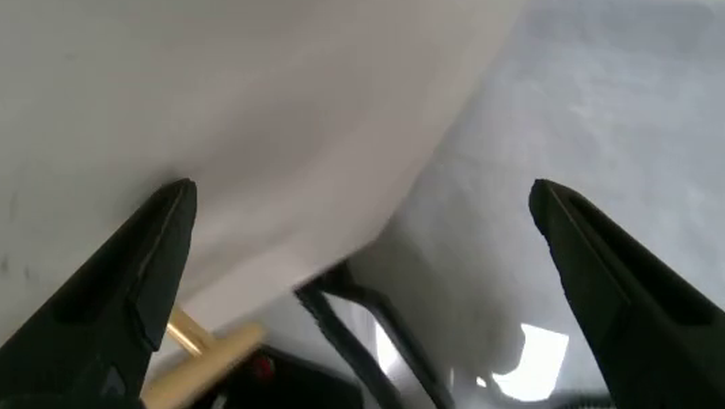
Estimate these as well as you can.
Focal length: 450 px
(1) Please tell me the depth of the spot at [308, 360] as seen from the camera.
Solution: 55.3 cm
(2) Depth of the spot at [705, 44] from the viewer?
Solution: 61.1 cm
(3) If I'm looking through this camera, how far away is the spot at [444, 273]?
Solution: 71.0 cm
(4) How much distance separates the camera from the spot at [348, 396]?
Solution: 54.5 cm
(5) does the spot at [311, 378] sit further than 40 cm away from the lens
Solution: yes
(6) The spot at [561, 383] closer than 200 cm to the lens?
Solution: yes
